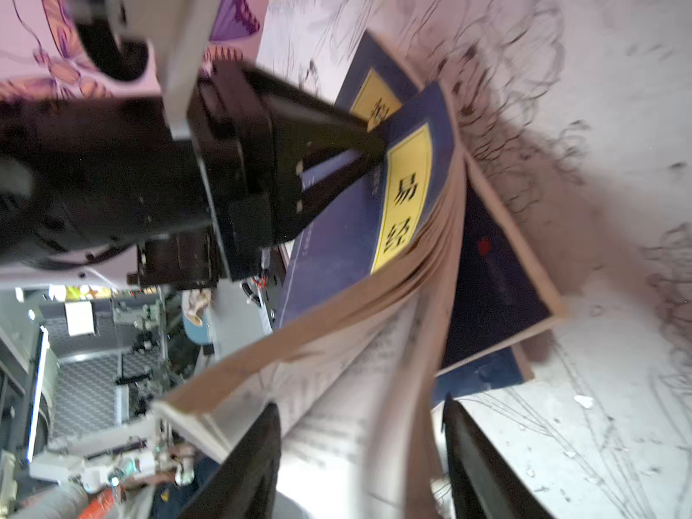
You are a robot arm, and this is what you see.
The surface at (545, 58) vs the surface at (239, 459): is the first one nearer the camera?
No.

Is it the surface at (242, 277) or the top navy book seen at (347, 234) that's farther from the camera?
top navy book seen at (347, 234)

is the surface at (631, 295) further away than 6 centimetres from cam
Yes.

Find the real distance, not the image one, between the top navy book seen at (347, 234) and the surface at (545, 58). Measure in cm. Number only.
13.3

